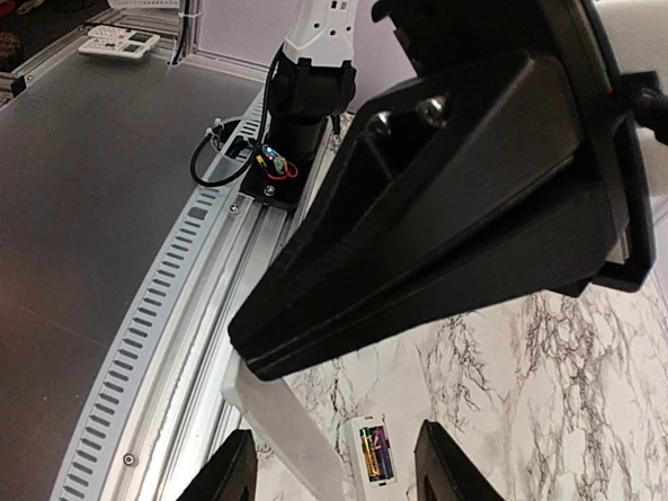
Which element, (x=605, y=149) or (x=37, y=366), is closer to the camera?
(x=605, y=149)

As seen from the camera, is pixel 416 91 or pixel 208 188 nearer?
pixel 416 91

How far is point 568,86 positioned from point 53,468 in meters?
0.367

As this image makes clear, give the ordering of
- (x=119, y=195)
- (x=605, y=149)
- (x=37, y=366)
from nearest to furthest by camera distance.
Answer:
(x=605, y=149)
(x=37, y=366)
(x=119, y=195)

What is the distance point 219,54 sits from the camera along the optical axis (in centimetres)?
60.9

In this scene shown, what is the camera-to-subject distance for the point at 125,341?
0.299 metres

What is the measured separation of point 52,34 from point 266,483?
2.995 meters

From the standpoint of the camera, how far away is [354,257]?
0.208ft

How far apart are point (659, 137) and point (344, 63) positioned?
13.97 inches

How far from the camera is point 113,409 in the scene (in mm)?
262

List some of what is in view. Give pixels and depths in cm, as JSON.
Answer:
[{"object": "remote control", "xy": [373, 423], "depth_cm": 29.9}, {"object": "counter", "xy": [563, 410], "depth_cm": 37.3}]

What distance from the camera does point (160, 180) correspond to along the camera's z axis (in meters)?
0.414

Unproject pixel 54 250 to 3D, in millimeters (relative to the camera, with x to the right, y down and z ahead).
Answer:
(-283, 0, 324)

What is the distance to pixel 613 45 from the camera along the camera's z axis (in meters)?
0.063

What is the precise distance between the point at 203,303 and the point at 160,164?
195 mm

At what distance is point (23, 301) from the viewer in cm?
28.4

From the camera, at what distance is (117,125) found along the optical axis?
0.448 m

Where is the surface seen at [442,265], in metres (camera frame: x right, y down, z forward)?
(0.019, 0.003, 0.066)
